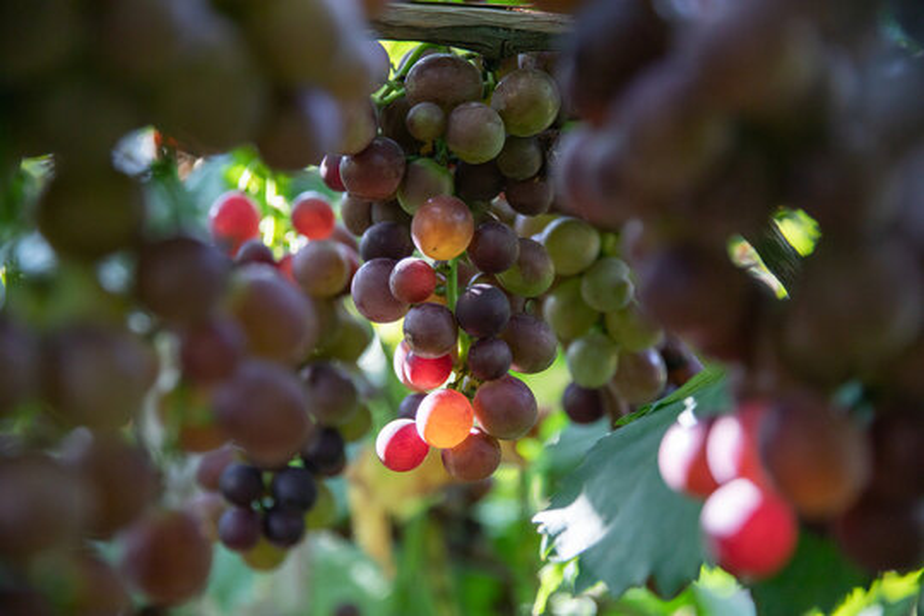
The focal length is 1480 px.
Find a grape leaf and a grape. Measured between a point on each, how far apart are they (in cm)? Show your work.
Grape leaf: pixel (632, 503), depth: about 40.9 cm
Grape: pixel (815, 456), depth: about 24.2 cm
Difference across the image: about 3.2 cm
Depth difference = 40.9 - 24.2 = 16.7 cm
Distance = sqrt(difference across the image^2 + depth difference^2) = sqrt(3.2^2 + 16.7^2) = 17.0 cm
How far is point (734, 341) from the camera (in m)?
0.26
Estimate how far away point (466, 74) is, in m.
0.45
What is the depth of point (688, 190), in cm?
25.3
